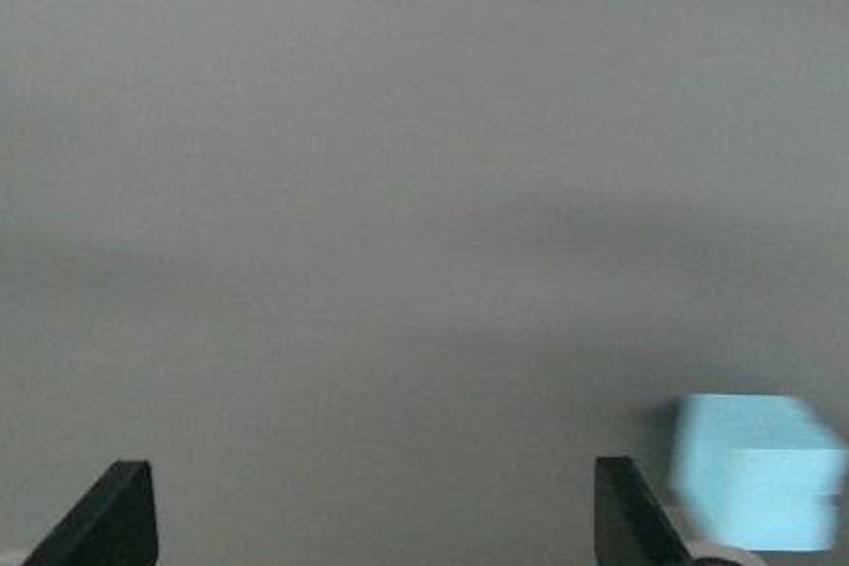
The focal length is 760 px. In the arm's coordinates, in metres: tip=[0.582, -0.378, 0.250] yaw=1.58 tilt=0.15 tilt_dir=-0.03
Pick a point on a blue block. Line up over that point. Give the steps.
Blue block: at (758, 471)
Where the gripper would land: (408, 225)
Error right in the image ≈ 0.182 m
Error up in the image ≈ -0.124 m
Image right, in the arm's axes = (cos(yaw), sin(yaw)) = (cos(1.58), sin(1.58)) = (-0.009, 1.000)
Image up, in the arm's axes = (-sin(yaw), cos(yaw)) = (-1.000, -0.009)
Move = error right * image right + error up * image up = 0.182 * (-0.009, 1.000) + (-0.124) * (-1.000, -0.009) = (0.122, 0.183) m
Target = tip + move = (0.582, -0.378) + (0.122, 0.183) = (0.704, -0.195) m
Length of the move = sqrt(0.122^2 + 0.183^2) = 0.220 m
Already lined up (within 0.02 m)? 0.220 >= 0.02, so no
